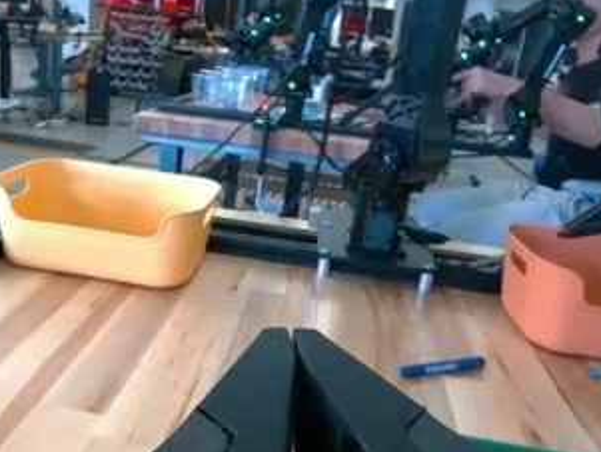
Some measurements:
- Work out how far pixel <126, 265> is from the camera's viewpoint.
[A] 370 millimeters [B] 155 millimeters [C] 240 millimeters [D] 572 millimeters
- [D] 572 millimeters
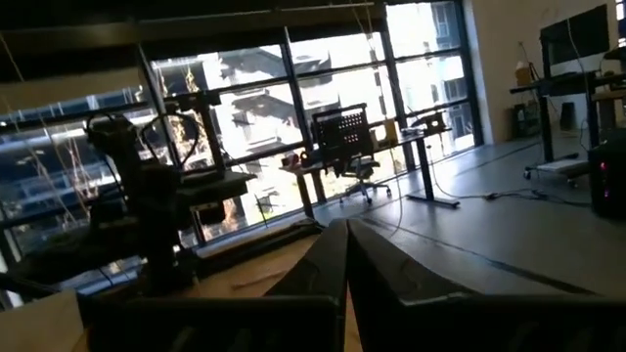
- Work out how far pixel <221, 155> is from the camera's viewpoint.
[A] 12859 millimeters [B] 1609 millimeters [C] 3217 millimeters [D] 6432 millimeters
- [B] 1609 millimeters
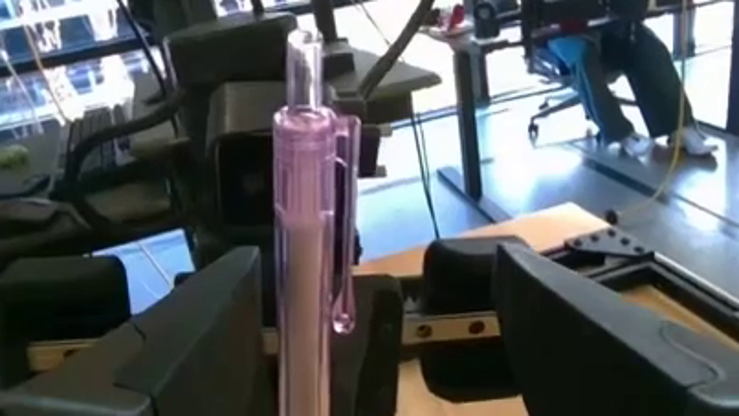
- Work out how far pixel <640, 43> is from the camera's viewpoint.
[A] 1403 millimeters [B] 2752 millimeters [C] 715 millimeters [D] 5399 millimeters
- [B] 2752 millimeters
